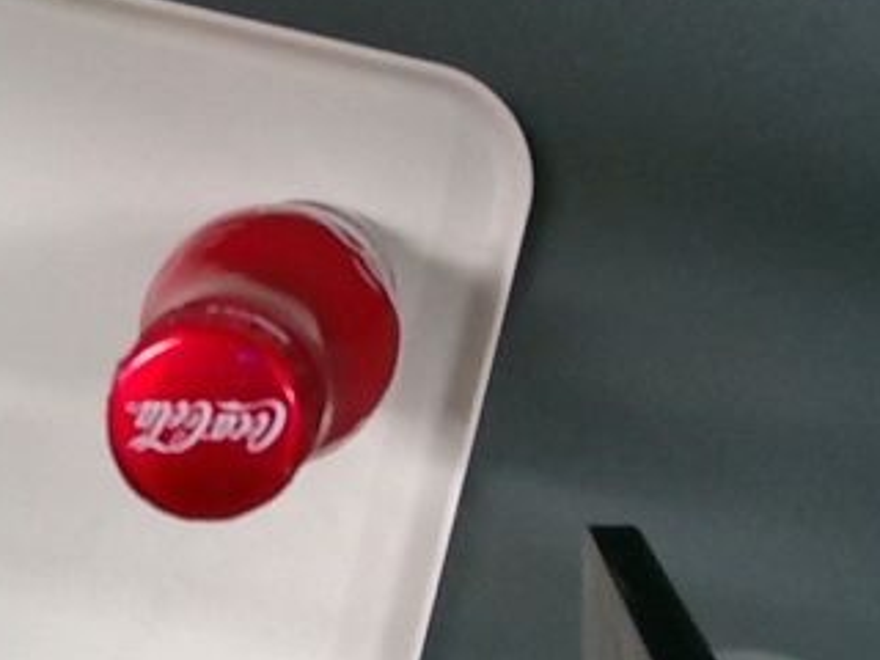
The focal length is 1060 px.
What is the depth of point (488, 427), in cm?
31.9
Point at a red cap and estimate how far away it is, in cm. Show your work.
Position in the image: (215, 400)
Edges: (151, 498), (274, 326)
Apparent span = sqrt((274 - 151)**2 + (498 - 326)**2) = 211 px
True span ~ 2.8 cm
Distance = focal length * true span / apparent span = 1060 * 2.8 / 211 = 14.1 cm
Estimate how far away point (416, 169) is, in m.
0.318
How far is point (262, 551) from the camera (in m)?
0.319
